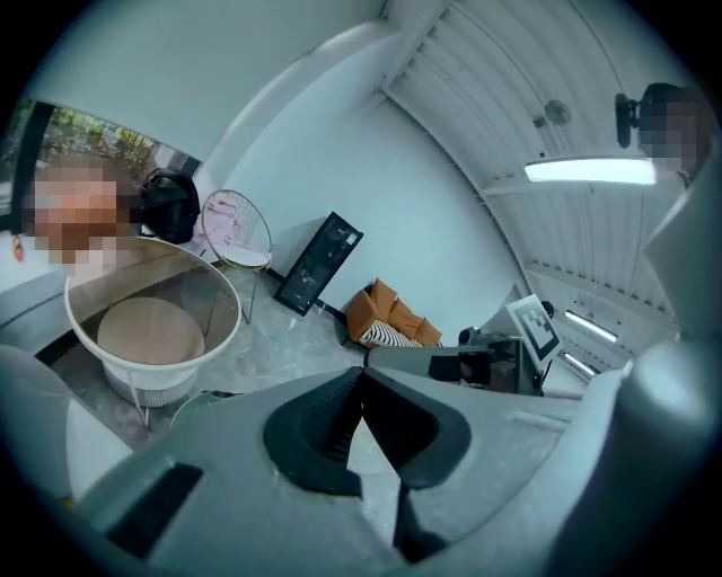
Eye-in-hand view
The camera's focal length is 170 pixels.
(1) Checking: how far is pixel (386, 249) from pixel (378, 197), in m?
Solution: 0.67 metres
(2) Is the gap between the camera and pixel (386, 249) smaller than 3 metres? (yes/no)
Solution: yes
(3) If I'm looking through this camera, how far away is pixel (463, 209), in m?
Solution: 2.25 metres
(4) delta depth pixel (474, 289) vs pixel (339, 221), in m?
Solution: 1.12 metres
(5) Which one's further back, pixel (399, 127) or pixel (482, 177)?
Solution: pixel (482, 177)
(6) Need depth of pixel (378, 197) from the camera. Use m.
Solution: 1.99 metres
